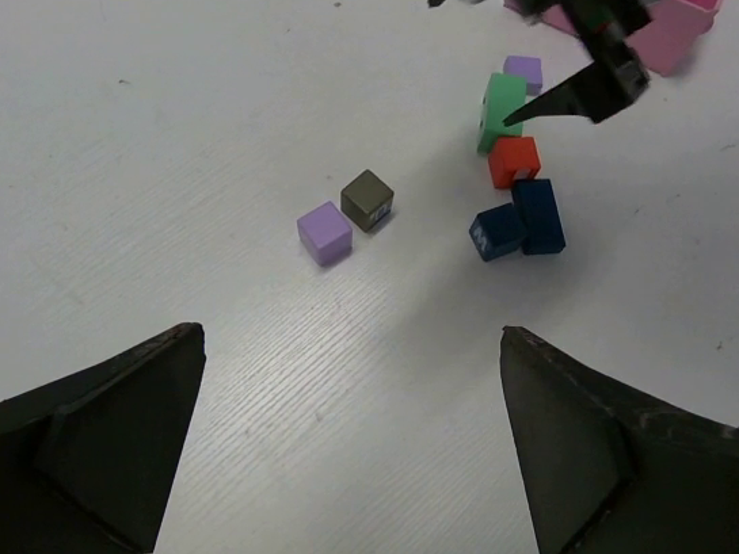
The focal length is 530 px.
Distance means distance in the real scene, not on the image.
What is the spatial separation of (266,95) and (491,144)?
0.195m

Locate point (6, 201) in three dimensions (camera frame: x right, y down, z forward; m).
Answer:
(-0.282, -0.059, 0.408)

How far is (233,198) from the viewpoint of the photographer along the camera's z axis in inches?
16.48

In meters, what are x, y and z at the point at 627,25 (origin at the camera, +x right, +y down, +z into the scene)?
(0.099, -0.097, 0.204)

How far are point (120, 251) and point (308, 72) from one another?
0.722 feet

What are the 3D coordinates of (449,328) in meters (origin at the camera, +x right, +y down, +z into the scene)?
(0.059, 0.038, 0.390)

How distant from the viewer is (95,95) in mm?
446

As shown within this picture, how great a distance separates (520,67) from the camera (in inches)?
18.20

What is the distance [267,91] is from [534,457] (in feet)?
1.356

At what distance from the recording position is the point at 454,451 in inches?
14.15

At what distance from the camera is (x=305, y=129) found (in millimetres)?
445

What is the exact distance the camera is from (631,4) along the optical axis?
201mm

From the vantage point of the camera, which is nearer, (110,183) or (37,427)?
(37,427)

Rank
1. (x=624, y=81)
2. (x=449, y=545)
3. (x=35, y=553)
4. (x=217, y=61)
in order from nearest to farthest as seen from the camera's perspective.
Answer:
(x=35, y=553), (x=624, y=81), (x=449, y=545), (x=217, y=61)

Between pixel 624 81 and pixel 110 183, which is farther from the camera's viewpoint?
pixel 110 183

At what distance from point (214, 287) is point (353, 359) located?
11.5cm

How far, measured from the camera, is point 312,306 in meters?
0.390

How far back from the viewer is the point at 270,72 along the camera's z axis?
0.464 metres

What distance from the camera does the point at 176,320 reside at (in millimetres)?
382

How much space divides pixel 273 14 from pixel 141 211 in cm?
22.5

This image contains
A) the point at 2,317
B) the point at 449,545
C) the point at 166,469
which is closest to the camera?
the point at 166,469

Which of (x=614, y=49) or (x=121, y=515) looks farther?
(x=614, y=49)
